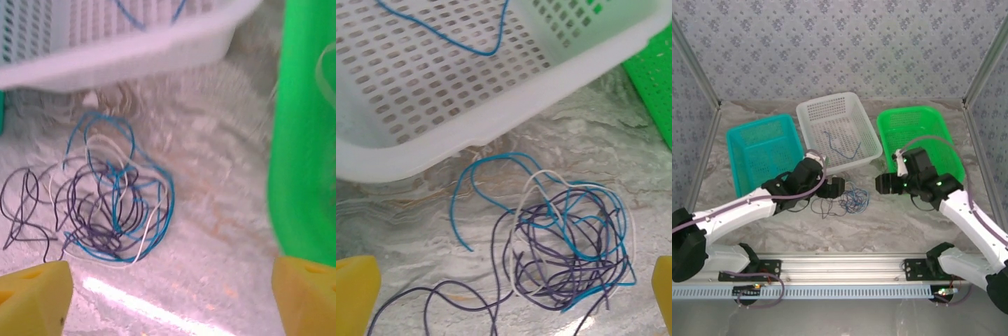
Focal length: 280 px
Question: How far is the white basket near (424, 150) from me, looking through this camera in centimetres? Leave out the unit.
Answer: 11.5

Question: closest to cam between the surface at (483, 38) and the surface at (453, 202)?
Answer: surface at (453, 202)

Question: Please tell me the depth of the surface at (475, 223) as seen from the camera. Report lengths in centimetres. Leave out the unit.
Answer: 21.8

Question: At what distance from the camera does the surface at (404, 49) appear in centimetres? Leave out the unit.
Answer: 23.3

Question: Tell me how far into the scene the surface at (472, 215) sits, measured from the camera. Report lengths in centimetres. Leave out the unit.
Answer: 21.9

Question: Estimate the true distance between the surface at (472, 215) and the white basket near (424, 150). Report lengths in centimetres. Leave out the unit.
Answer: 11.3

